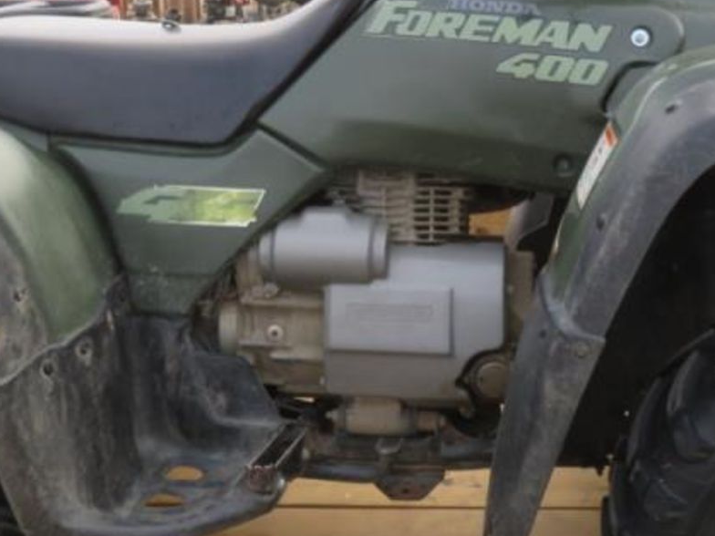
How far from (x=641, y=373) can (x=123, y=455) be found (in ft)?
3.00

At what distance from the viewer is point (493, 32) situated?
2.25 meters

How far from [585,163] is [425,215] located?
1.05 feet

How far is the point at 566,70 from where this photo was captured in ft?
7.34

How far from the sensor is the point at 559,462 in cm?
228

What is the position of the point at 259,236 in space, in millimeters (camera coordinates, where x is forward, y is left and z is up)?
(2417, 171, 56)

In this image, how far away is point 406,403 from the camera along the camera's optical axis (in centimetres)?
248

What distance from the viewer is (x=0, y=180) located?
223cm

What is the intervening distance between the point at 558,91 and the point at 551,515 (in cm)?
113

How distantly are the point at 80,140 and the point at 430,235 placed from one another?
2.12 ft

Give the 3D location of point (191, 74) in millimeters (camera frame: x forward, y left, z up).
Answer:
(2402, 291, 339)

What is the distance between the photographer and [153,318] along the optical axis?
2.50 meters

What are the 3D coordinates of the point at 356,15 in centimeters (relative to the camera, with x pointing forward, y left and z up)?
(235, 0, 43)

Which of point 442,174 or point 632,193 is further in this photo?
point 442,174

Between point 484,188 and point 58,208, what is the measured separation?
74 cm

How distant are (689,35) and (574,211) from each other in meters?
0.38

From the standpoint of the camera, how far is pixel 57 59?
2.44 metres

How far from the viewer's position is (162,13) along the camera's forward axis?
12.3 metres

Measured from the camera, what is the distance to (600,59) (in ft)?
7.30
